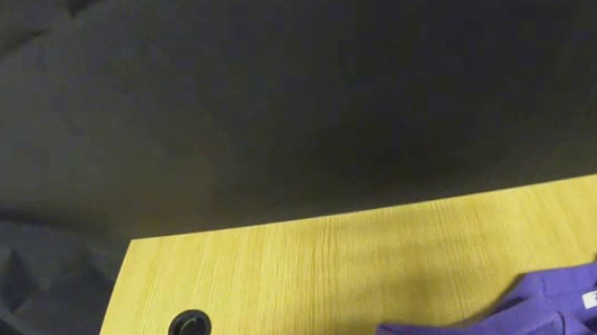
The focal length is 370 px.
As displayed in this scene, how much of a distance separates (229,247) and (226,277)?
4.7 centimetres

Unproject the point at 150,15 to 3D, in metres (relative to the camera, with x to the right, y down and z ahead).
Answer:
(-0.090, -0.104, 0.185)

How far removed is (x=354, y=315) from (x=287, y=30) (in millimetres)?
276

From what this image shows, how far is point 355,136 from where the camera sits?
0.291 metres

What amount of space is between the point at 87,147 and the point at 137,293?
243mm

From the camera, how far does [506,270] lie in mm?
287

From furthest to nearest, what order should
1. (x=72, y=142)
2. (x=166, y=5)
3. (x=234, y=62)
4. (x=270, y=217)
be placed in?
(x=270, y=217)
(x=72, y=142)
(x=234, y=62)
(x=166, y=5)

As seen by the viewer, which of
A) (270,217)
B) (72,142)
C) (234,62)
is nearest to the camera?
(234,62)

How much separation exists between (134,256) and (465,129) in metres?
0.459

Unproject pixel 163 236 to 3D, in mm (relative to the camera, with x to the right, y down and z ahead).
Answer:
(-187, 103, 463)

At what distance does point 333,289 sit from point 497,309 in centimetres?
16.0

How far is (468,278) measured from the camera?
296 millimetres

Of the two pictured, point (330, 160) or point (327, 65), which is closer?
point (327, 65)

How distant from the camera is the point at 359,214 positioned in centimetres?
40.3

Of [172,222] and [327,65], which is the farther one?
[172,222]

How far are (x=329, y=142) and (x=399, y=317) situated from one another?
0.189 m

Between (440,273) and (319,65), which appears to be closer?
(319,65)

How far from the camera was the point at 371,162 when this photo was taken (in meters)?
0.320

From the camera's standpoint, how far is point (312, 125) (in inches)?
11.04

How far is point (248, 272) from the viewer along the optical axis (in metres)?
0.387

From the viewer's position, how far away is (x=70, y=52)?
0.199 meters

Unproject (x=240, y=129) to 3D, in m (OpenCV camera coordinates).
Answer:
(-0.047, -0.034, 0.284)

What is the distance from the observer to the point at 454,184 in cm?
34.7
